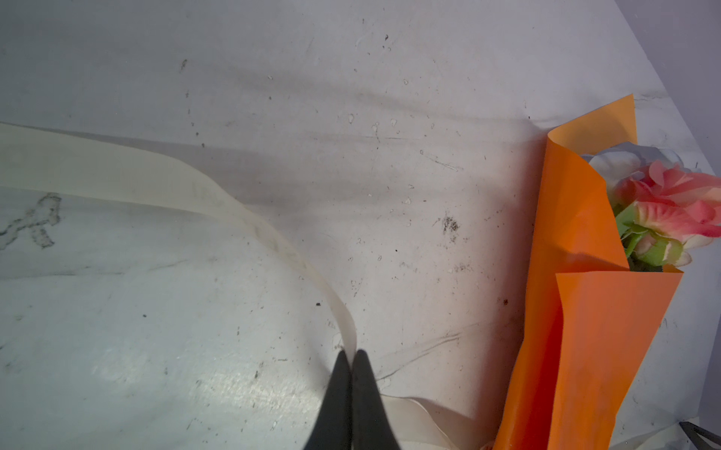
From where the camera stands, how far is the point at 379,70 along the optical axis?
0.582ft

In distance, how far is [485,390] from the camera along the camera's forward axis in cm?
23.7

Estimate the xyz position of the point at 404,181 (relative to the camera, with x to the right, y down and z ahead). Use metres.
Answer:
(0.038, -0.028, 0.190)

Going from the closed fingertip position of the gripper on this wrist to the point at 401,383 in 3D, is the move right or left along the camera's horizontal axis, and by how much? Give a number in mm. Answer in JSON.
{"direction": "right", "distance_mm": 38}

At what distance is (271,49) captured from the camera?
5.89 inches

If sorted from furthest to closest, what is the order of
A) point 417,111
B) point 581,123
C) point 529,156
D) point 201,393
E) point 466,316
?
1. point 581,123
2. point 529,156
3. point 466,316
4. point 417,111
5. point 201,393

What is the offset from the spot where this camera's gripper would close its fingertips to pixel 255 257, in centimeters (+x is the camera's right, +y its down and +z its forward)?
(-5.8, -3.1, 5.8)

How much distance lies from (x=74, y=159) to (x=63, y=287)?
5.7cm

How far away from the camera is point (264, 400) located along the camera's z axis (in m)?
0.16

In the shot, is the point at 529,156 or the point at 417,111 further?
the point at 529,156

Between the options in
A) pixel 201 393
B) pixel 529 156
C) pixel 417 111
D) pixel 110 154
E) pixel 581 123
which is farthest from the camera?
pixel 581 123

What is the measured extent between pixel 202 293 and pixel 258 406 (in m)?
0.08

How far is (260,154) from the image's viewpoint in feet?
0.49

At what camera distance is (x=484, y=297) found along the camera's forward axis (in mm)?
229

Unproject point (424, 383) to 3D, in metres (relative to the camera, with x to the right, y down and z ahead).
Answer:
(0.057, 0.124, 0.207)

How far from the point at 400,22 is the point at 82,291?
24.1cm

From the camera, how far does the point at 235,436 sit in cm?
15.3

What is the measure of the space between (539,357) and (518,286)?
69 mm

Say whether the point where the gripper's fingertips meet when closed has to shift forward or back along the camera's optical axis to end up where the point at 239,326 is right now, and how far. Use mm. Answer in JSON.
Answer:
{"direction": "forward", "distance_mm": 57}

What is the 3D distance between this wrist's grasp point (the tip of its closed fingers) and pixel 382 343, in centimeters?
10.4

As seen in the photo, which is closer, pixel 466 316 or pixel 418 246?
pixel 418 246

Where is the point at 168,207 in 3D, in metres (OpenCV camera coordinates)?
(-0.098, -0.007, 0.134)

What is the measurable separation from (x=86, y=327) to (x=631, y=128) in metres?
0.54

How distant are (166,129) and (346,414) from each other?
0.15 metres

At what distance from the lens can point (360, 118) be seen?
17.4 centimetres

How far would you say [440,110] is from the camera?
0.655ft
